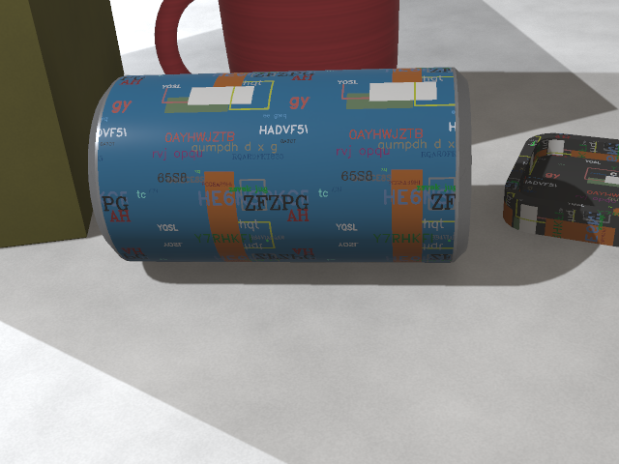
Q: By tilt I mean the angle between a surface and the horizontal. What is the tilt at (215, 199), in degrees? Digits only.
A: 81
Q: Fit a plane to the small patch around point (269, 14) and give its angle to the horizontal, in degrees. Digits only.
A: 89
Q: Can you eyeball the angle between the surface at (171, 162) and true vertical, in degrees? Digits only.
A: 30
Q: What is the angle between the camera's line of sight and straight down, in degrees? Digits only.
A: 59
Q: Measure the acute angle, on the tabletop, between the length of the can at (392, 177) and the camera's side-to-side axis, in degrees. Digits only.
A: 6
